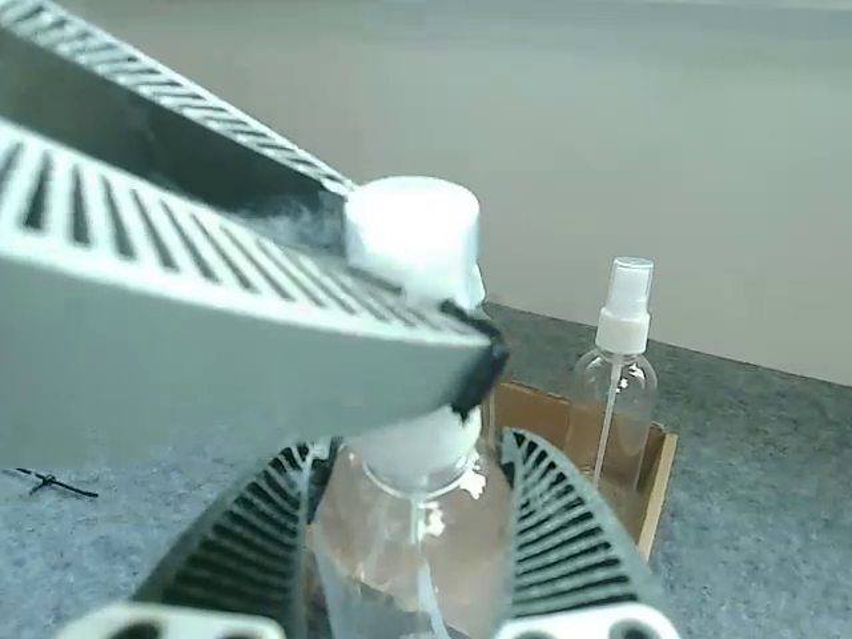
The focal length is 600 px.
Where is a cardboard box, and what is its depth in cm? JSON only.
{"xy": [522, 406], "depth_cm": 36.2}
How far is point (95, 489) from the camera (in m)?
0.336
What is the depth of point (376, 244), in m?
0.079
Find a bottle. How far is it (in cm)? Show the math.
Position in the image: (614, 385)
Edges: (573, 380), (655, 394)
Apparent size = sqrt((655 - 573)^2 + (394 - 380)^2) = 83 px
Actual size: about 3.9 cm
Distance = focal length * actual size / apparent size = 600 * 3.9 / 83 = 28.2 cm
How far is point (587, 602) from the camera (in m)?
0.080
